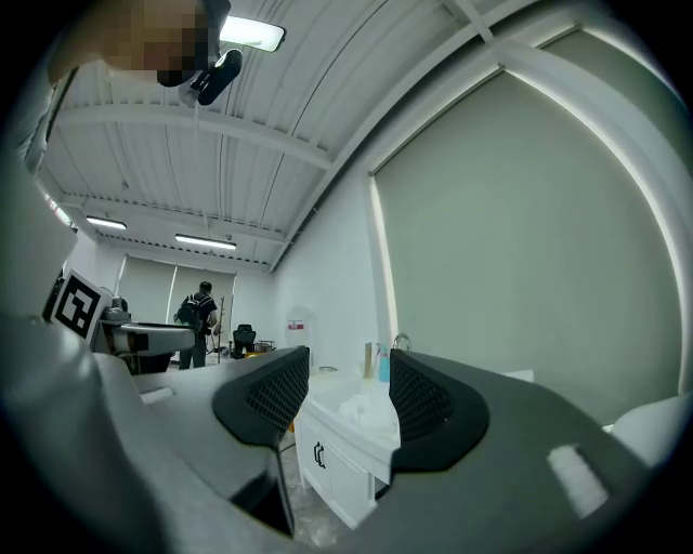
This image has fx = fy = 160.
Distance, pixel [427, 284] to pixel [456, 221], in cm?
41
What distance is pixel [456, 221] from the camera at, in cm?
83
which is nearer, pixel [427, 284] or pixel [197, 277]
pixel [427, 284]
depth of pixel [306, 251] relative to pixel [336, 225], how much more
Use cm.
66
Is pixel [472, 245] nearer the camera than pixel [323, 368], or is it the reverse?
pixel [472, 245]
